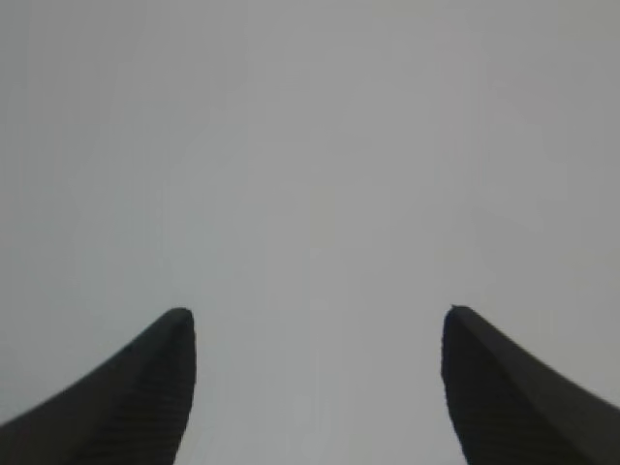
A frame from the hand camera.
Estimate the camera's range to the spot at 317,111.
Close to 572 millimetres.
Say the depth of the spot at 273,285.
About 605 millimetres.
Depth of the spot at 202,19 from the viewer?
Approximately 547 millimetres.
